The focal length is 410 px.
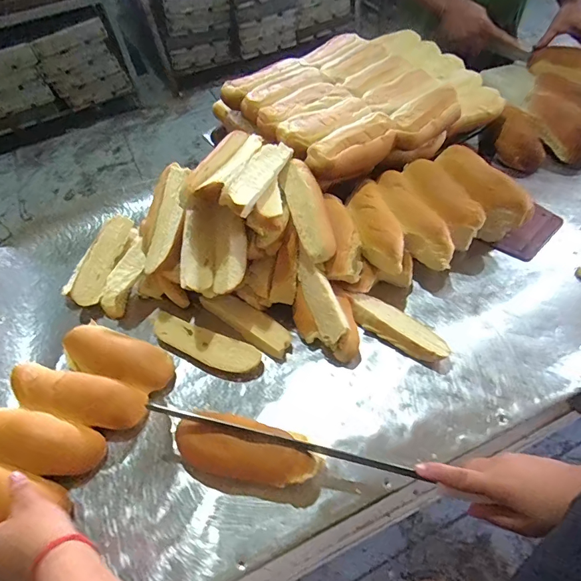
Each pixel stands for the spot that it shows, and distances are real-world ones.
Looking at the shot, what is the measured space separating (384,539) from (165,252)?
1.039 m

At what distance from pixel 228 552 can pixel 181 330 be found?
259 mm

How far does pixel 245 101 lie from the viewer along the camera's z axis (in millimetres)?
645

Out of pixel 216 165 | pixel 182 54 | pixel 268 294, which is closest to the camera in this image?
pixel 216 165

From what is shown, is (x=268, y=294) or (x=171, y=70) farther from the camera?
(x=171, y=70)

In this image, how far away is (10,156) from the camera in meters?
2.278

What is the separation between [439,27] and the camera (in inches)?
37.45

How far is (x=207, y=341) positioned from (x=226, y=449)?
0.513 ft

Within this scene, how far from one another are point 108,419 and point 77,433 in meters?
0.035

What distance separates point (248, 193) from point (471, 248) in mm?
356

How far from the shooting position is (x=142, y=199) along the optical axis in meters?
0.703

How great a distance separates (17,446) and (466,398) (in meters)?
0.501

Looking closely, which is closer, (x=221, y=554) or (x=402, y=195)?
(x=221, y=554)

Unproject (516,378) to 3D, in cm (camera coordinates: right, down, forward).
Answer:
(27.2, 10.6, 49.2)

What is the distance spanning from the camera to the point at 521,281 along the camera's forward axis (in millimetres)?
576

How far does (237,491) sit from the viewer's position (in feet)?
1.407

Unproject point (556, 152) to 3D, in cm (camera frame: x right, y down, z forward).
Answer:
(46.4, -24.0, 71.0)

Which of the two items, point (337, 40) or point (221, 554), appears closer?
point (221, 554)

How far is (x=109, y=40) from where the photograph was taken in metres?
2.081

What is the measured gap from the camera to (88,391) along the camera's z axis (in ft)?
1.520

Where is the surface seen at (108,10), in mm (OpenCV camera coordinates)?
(-982, -1510, 2203)

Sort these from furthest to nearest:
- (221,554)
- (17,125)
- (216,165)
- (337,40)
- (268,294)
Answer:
(17,125) → (337,40) → (268,294) → (216,165) → (221,554)

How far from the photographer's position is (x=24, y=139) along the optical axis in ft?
7.474
